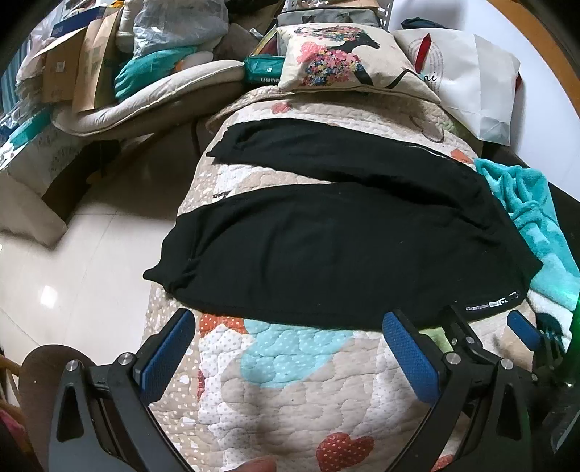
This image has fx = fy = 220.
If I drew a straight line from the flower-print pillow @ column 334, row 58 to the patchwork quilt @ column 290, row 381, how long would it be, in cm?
Approximately 53.9 cm.
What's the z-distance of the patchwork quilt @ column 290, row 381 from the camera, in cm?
Approximately 14.6 cm.
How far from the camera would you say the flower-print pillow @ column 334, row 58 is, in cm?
Approximately 34.2 cm.
